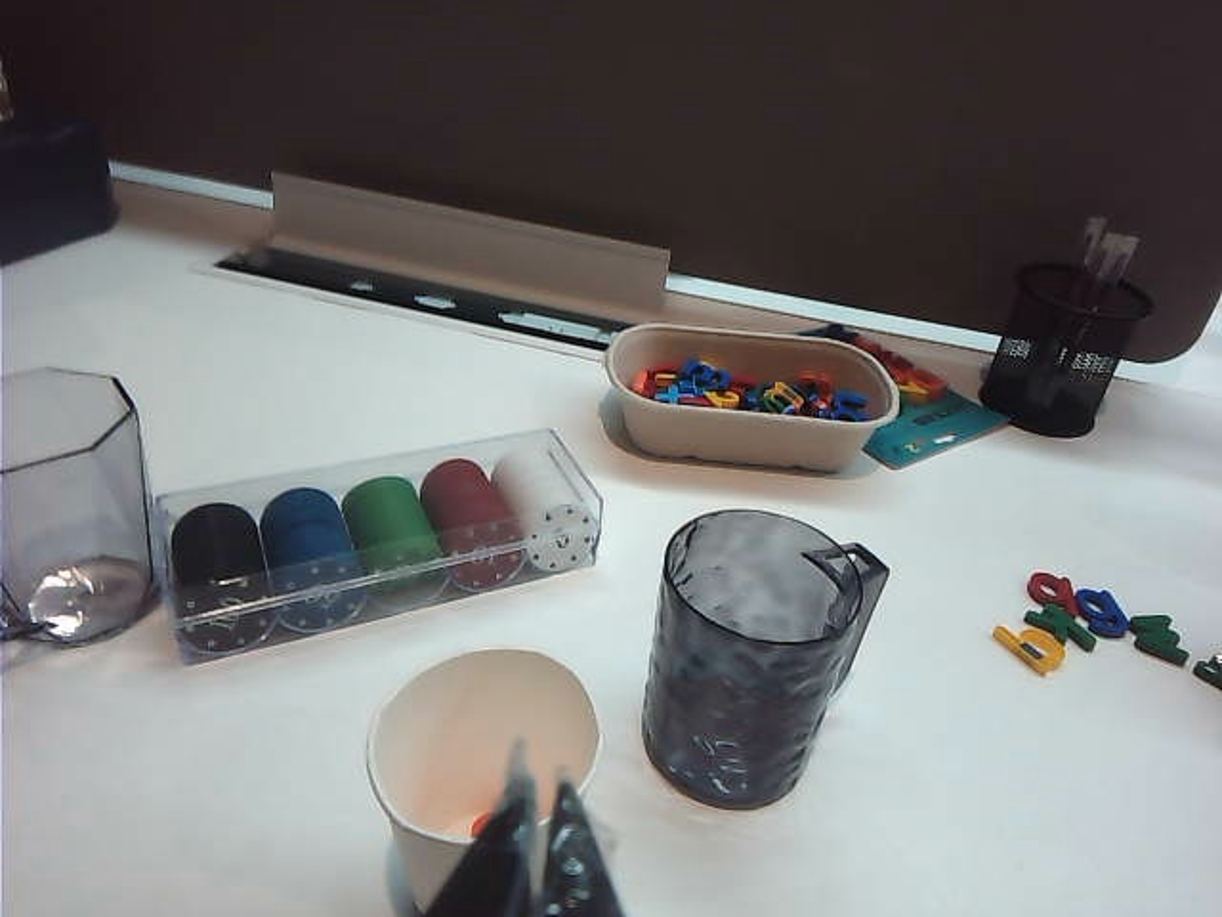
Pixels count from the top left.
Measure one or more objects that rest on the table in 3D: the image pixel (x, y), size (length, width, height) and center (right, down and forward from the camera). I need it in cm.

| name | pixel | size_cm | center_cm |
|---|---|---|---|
| gray plastic mug | [762, 618] | [9.0, 7.6, 9.8] | [6.1, 8.4, 35.7] |

